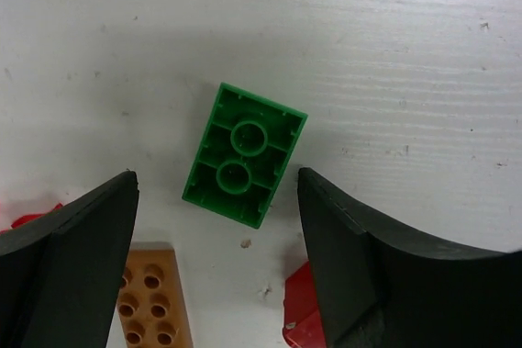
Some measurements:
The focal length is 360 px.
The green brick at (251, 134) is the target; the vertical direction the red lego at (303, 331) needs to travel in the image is up.
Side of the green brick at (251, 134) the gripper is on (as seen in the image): left
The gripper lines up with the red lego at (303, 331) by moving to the right.
